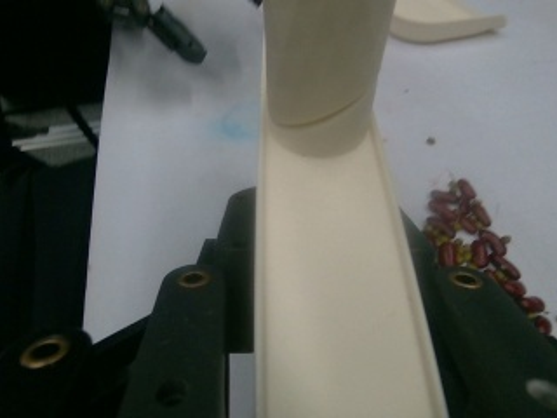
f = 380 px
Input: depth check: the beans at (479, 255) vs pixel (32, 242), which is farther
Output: pixel (32, 242)
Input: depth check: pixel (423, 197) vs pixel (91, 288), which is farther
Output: pixel (423, 197)
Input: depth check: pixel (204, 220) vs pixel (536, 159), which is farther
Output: pixel (536, 159)
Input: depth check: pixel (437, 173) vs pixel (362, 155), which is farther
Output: pixel (437, 173)
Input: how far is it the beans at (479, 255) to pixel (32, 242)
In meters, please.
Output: ~0.283 meters
